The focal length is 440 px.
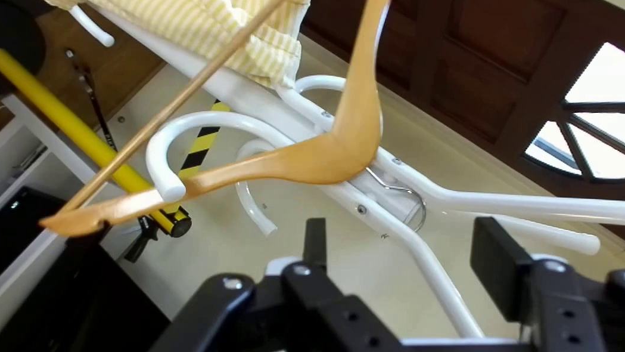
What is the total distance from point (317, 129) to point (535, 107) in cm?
121.2

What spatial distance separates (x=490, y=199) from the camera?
0.361m

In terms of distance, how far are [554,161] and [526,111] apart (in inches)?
10.00

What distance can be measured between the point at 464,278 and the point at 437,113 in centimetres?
65.5

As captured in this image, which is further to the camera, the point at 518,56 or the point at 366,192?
the point at 518,56

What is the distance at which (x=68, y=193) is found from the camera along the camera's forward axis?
1608 mm

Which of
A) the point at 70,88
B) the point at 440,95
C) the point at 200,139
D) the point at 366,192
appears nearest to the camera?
the point at 366,192

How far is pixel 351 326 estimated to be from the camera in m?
0.091

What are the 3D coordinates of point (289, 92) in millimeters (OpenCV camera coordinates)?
(-22, -78, 412)

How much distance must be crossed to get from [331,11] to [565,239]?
5.173ft

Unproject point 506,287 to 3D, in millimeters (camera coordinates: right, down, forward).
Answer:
(62, 36, 137)

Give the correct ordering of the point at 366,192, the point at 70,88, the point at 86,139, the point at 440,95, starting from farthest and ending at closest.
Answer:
1. the point at 70,88
2. the point at 440,95
3. the point at 86,139
4. the point at 366,192

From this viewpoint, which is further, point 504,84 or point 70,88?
point 70,88

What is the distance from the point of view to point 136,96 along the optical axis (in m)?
2.100

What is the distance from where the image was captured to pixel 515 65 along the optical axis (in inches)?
50.65

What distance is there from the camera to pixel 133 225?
1.544 m

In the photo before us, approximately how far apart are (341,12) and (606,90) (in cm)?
98.5

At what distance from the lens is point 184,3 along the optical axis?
386 mm

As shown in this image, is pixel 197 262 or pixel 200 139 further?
pixel 197 262

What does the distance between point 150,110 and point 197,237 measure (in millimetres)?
710

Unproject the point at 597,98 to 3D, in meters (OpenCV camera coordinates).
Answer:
(0.794, -0.216, 1.203)

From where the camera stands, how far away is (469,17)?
1.250 meters

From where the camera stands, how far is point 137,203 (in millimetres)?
338
